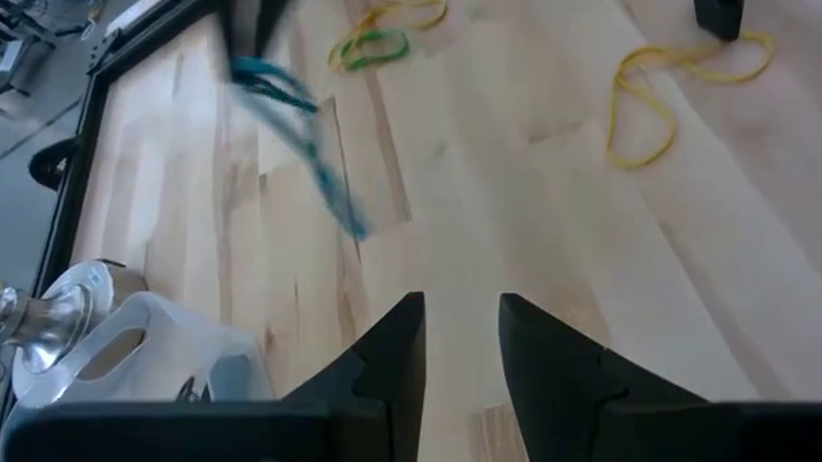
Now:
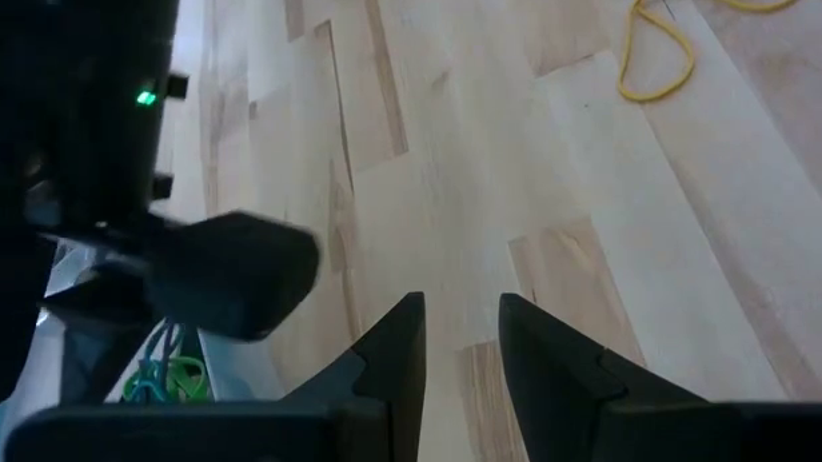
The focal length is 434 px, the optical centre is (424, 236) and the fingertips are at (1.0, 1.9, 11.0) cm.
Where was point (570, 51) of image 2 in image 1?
[558, 121]
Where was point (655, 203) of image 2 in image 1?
[650, 268]
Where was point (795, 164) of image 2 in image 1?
[777, 225]
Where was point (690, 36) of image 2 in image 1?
[668, 106]
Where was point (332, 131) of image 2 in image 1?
[339, 202]
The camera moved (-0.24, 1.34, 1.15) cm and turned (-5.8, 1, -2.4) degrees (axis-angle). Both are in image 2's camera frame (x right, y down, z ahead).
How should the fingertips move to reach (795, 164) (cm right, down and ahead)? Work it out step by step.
Match in image 1: (777, 225)
Lens distortion: small
With the camera's turn undone = (777, 225) rotated by (5.8, -1, 2.4) degrees = (768, 196)
Disparity in y = 196 − 164 = 32 px
Pixels from centre = 196 − 236 = -40 px
Depth = (focal length × move down − pixels from centre × move ahead) ÷ disparity = (434 × 1.34 − (-40) × 1.15) ÷ 32 = (581.56 − (-46)) ÷ 32 = 627.56 ÷ 32 = 19.6 cm
Right of the camera ≈ 17.1 cm
Down from the camera ≈ -3.3 cm
From the fingertips = (right, down, depth) − fingertips = (17.1, -3.3, 19.6) − (1.0, 1.9, 11.0) = (16.1, -5.2, 8.6) cm
Between the fingers? no
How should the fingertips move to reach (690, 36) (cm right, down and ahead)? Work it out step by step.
Match in image 1: (668, 106)
Lens distortion: small
With the camera's turn undone = (668, 106) rotated by (5.8, -1, 2.4) degrees = (673, 69)
Disparity in y = 69 − 36 = 33 px
Pixels from centre = 69 − 236 = -167 px
Depth = (focal length × move down − pixels from centre × move ahead) ÷ disparity = (434 × 1.34 − (-167) × 1.15) ÷ 33 = (581.56 − (-192.05)) ÷ 33 = 773.61 ÷ 33 = 23.4 cm
Right of the camera ≈ 14.5 cm
Down from the camera ≈ -11.0 cm
From the fingertips = (right, down, depth) − fingertips = (14.5, -11.0, 23.4) − (1.0, 1.9, 11.0) = (13.5, -12.9, 12.4) cm
Between the fingers? no
